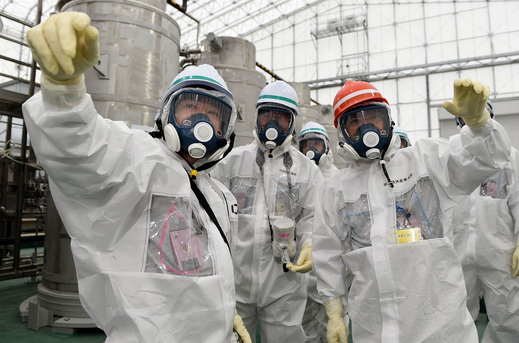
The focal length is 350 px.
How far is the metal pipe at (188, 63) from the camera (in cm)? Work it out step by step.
Endpoints: (179, 66), (197, 58)
Real size ≈ 27.2 cm
Size in the image = √((197 − 179)² + (66 − 58)²) = 20 px
Depth = focal length × real size ÷ size in the image = 350 × 27.2 ÷ 20 = 476.0 cm
